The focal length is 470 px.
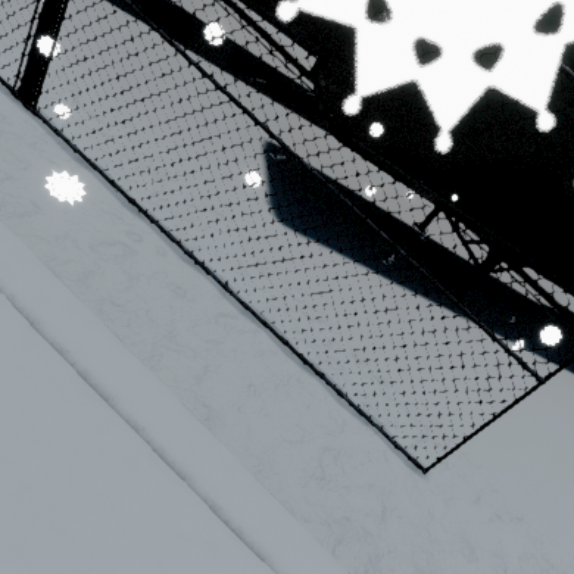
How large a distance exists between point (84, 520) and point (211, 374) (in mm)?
1443

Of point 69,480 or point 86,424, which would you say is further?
point 86,424

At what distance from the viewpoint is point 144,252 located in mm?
4297

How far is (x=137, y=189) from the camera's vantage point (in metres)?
4.95

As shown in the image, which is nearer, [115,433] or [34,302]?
[115,433]

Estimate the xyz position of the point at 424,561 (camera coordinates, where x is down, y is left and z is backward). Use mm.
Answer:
(2111, -1056, -3348)

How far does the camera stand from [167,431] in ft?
9.40

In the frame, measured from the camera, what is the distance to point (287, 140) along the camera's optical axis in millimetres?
9175

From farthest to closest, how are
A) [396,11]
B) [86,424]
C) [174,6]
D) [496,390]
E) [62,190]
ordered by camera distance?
[174,6] > [496,390] > [86,424] > [62,190] > [396,11]

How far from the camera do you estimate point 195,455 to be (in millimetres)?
2843

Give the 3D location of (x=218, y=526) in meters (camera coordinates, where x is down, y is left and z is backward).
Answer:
(1.35, 0.37, -2.62)

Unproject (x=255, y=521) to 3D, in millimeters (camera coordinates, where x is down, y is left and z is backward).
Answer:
(1379, 174, -2707)

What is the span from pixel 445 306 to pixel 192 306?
498 cm

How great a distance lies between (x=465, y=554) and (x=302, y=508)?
5.25ft

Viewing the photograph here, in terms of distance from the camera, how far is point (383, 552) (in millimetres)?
3217

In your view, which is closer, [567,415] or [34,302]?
[34,302]

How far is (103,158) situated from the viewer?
16.5 feet

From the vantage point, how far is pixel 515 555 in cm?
389

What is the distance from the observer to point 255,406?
3634 millimetres

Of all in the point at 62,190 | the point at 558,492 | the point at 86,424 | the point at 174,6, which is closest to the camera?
the point at 62,190

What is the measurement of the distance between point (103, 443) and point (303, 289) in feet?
10.5

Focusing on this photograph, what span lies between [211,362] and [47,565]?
5.85 feet

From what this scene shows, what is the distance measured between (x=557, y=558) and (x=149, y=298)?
460cm
